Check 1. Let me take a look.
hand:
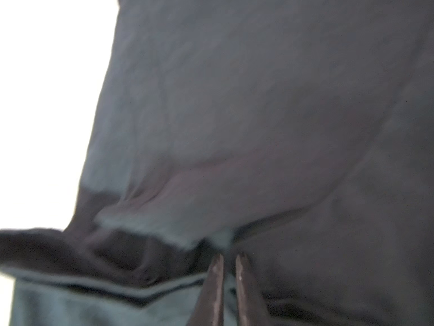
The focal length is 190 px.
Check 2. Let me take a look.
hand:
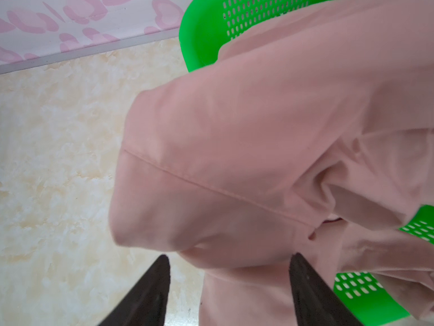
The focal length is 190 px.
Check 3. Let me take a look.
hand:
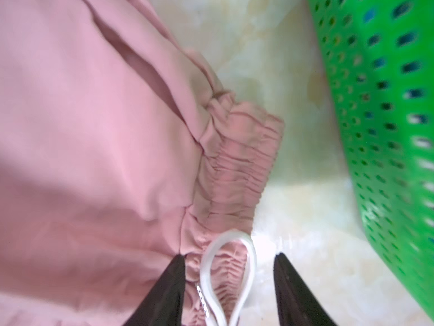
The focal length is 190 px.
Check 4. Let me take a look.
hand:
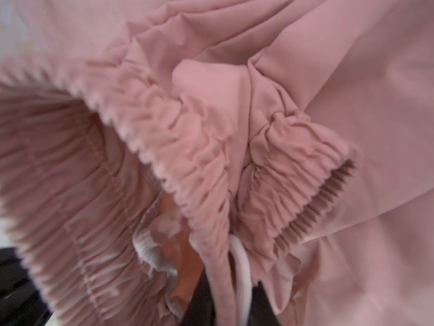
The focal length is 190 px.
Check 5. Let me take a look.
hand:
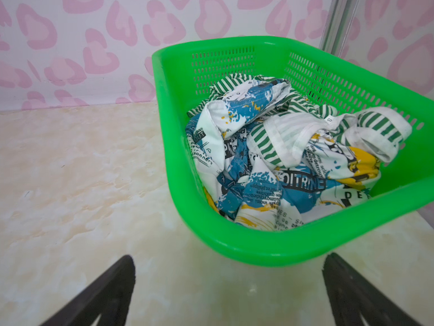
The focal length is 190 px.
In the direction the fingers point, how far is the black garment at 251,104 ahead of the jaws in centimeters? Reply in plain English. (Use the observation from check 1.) For the fingertips to be even with the black garment at 251,104, the arm must advance 4.9 cm.
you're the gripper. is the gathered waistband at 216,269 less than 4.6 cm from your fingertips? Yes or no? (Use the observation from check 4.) yes
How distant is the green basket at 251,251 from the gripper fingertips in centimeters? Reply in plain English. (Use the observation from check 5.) The straight-line distance between the gripper tips and the green basket at 251,251 is 1.5 cm.
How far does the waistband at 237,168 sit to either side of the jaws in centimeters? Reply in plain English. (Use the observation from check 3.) To be in line with the waistband at 237,168, the fingertips should slide 0.7 cm right.
